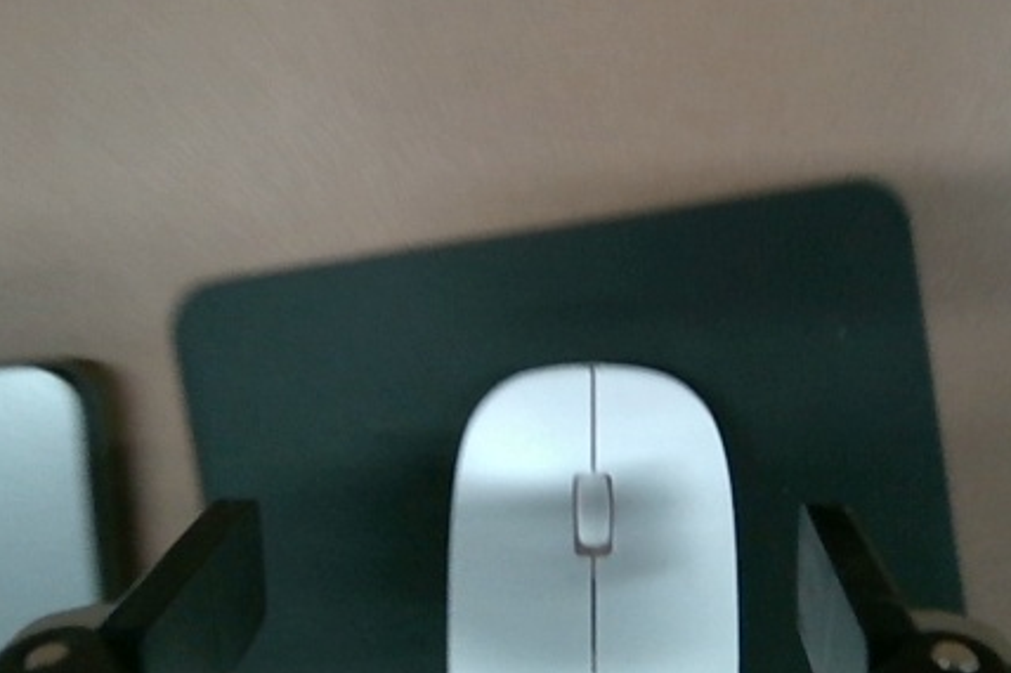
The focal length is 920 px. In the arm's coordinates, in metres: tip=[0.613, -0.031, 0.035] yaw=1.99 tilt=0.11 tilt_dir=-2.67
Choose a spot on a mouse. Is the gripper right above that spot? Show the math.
Mouse: pixel (594, 560)
Going straight down, the gripper lands at: (537, 524)
Error right in the image ≈ 0.011 m
Error up in the image ≈ -0.007 m
Image right, in the arm's axes = (cos(yaw), sin(yaw)) = (cos(1.99), sin(1.99)) = (-0.407, 0.913)
Image up, in the arm's axes = (-sin(yaw), cos(yaw)) = (-0.913, -0.407)
Move = error right × image right + error up × image up = 0.011 × (-0.407, 0.913) + (-0.007) × (-0.913, -0.407) = (0.002, 0.013) m
Target = tip + move = (0.613, -0.031) + (0.002, 0.013) = (0.615, -0.018) m
Length of the move = √(0.002² + 0.013²) = 0.013 m
Lined up (within 0.02 m)? 0.013 < 0.02, so yes
